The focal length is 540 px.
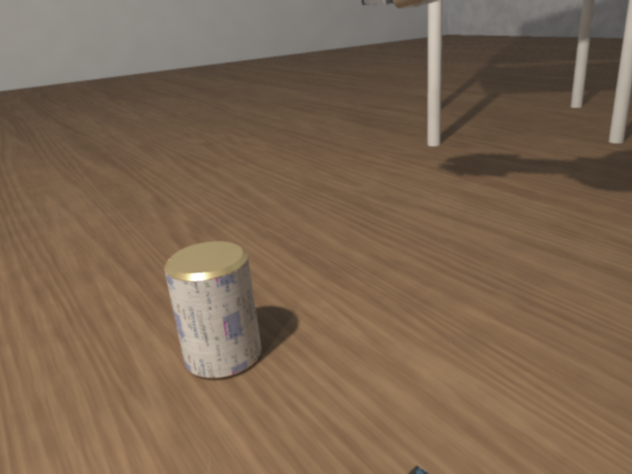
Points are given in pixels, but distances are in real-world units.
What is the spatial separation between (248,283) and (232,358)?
7.0 centimetres

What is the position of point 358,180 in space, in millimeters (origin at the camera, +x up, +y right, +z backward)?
(106, 80, -1012)

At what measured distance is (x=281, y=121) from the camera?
1549mm

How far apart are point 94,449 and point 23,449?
59 mm

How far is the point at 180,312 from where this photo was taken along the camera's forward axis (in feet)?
1.58

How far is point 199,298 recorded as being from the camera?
467mm

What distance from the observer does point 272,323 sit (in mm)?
585

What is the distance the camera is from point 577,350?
0.50 meters

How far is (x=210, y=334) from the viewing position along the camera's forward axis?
482 mm

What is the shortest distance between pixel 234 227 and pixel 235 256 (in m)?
0.36

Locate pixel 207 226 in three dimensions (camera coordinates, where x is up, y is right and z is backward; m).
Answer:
(0.016, -0.169, -0.857)

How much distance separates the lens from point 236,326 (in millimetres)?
488

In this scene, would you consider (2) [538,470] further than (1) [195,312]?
No

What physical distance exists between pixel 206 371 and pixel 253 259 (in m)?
0.25

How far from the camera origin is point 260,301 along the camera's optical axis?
630mm

